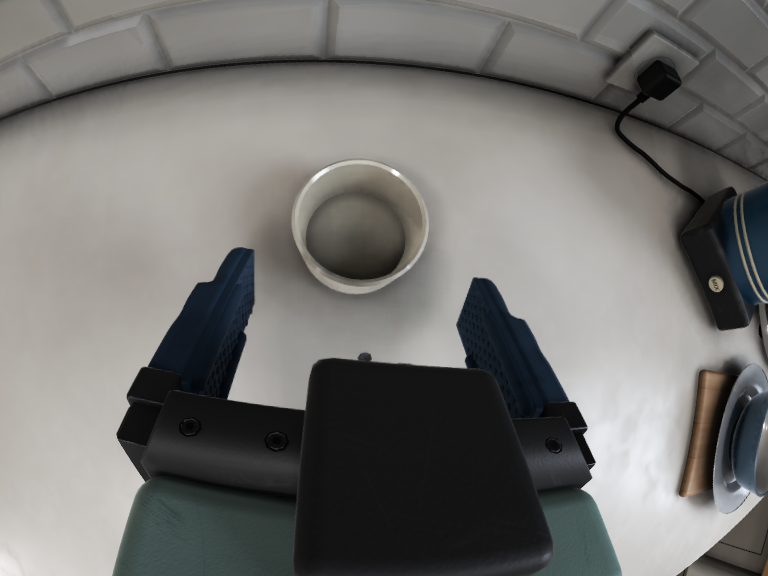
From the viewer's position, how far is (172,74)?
0.858 feet

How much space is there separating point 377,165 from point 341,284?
8.0 centimetres

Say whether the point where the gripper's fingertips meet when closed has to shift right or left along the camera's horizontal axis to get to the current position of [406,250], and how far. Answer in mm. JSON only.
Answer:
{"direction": "right", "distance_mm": 25}

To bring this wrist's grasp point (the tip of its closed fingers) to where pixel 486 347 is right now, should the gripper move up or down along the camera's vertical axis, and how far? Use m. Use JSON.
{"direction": "down", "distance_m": 0.022}

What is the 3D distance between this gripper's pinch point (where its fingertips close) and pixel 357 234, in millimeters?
100

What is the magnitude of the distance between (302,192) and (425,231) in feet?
0.259

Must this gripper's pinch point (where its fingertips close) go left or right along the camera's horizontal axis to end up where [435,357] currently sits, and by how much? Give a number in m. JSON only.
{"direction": "right", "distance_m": 0.046}

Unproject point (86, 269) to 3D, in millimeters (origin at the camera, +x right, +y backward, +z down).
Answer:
(-237, -219, -15)

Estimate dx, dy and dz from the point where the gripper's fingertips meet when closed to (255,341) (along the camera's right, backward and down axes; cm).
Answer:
(-7.8, -7.6, 3.6)

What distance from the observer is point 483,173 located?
288 millimetres

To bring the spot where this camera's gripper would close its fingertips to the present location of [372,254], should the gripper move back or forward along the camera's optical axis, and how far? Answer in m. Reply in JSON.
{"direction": "forward", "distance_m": 0.091}

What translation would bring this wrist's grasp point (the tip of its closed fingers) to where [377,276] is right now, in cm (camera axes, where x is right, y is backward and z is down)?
(0.5, -8.9, -0.9)

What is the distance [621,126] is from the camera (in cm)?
33.9

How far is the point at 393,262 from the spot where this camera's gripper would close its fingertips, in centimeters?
9.6

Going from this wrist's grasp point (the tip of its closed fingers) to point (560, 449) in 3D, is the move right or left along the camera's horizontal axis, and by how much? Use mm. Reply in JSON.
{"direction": "right", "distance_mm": 50}

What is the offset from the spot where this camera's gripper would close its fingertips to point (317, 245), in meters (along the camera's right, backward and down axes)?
(-0.036, -0.086, -0.030)

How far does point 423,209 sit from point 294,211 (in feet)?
0.260

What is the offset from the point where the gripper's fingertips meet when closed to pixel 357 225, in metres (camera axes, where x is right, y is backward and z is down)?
(-0.009, -0.093, -0.045)

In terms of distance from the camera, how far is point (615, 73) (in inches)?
10.55

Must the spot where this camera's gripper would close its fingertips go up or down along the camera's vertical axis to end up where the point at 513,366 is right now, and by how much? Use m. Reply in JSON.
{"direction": "down", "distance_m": 0.025}
